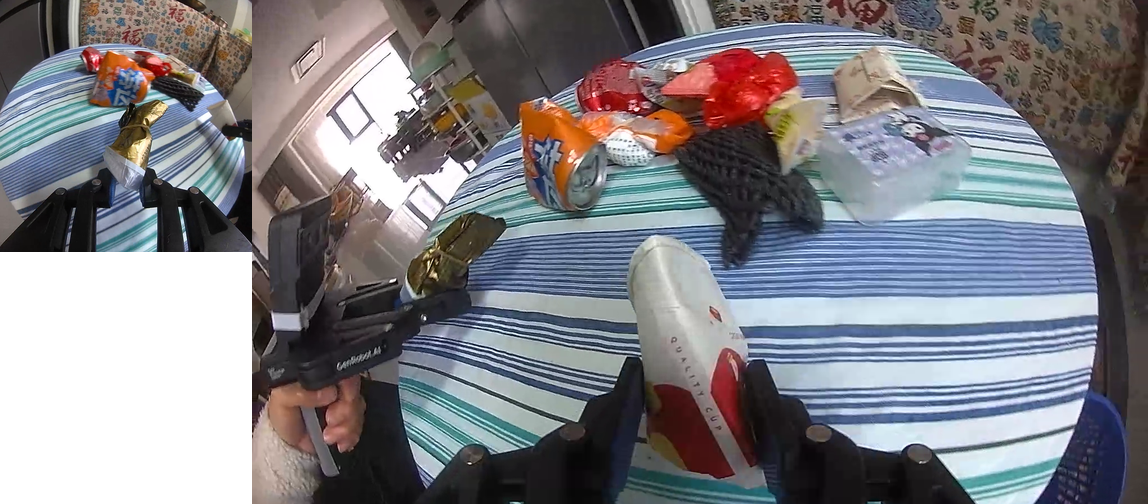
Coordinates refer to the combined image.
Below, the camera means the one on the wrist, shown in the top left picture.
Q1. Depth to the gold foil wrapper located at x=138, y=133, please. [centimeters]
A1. 10.3 centimeters

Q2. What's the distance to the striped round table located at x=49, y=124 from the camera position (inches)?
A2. 7.3 inches

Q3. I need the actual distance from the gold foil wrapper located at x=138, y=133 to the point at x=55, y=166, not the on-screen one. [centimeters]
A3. 13.2 centimeters

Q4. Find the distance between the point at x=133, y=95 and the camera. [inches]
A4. 8.0 inches

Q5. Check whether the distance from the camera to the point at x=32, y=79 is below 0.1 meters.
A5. no

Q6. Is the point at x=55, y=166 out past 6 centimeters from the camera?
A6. yes

